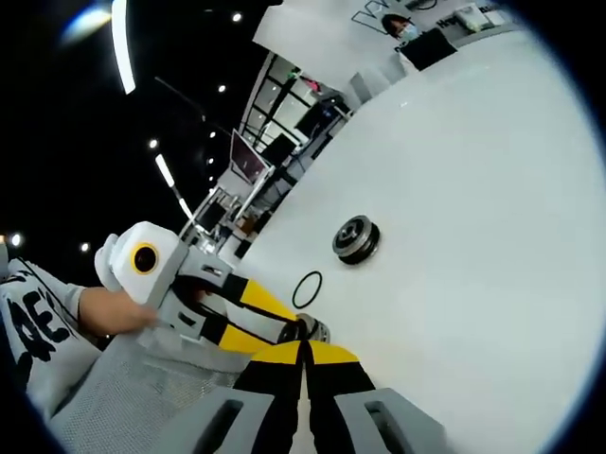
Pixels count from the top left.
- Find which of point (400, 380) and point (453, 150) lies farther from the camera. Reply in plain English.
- Point (453, 150) is the more distant one.
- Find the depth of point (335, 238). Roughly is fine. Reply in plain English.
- I'd estimate 18 cm.
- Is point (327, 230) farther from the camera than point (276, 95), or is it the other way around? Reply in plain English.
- Point (276, 95) lies farther out.
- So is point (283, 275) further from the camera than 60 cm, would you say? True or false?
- false
